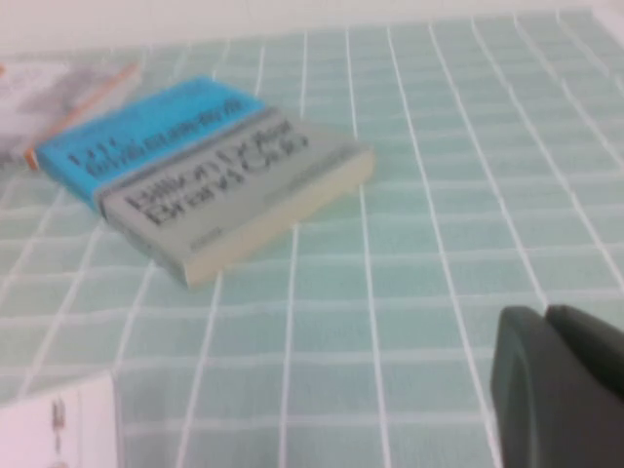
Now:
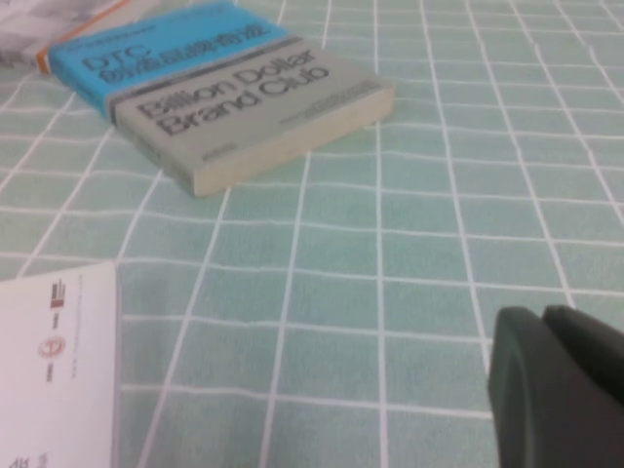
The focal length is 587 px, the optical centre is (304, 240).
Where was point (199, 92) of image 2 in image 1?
[183, 176]
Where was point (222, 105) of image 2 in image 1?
[207, 188]
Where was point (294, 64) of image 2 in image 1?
[274, 136]
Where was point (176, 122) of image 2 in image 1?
[164, 210]
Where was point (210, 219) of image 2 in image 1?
[203, 309]
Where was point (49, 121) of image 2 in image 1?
[40, 220]
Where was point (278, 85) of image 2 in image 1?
[259, 160]
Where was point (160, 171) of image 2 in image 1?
[151, 261]
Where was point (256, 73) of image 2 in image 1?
[238, 150]
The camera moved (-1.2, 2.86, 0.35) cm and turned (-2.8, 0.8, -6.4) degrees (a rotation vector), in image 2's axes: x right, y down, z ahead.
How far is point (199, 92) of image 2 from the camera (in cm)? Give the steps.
Match in image 1: (183, 176)
Lens distortion: small
Without the rotation = (183, 176) rotated by (2.8, -0.8, 6.4) degrees = (183, 133)
Shift in y = 133 − 92 = 41 px
Pixels from centre = 133 − 240 = -107 px
Depth = (focal length × move down − pixels from centre × move ahead) ÷ shift = (587 × 2.86 − (-107) × 0.35) ÷ 41 = (1678.82 − (-37.45)) ÷ 41 = 1716.27 ÷ 41 = 41.9 cm
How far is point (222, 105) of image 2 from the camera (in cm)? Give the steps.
Match in image 1: (207, 188)
Lens distortion: small
Without the rotation = (207, 188) rotated by (2.8, -0.8, 6.4) degrees = (206, 148)
Shift in y = 148 − 105 = 43 px
Pixels from centre = 148 − 240 = -92 px
Depth = (focal length × move down − pixels from centre × move ahead) ÷ shift = (587 × 2.86 − (-92) × 0.35) ÷ 43 = (1678.82 − (-32.2)) ÷ 43 = 1711.02 ÷ 43 = 39.8 cm
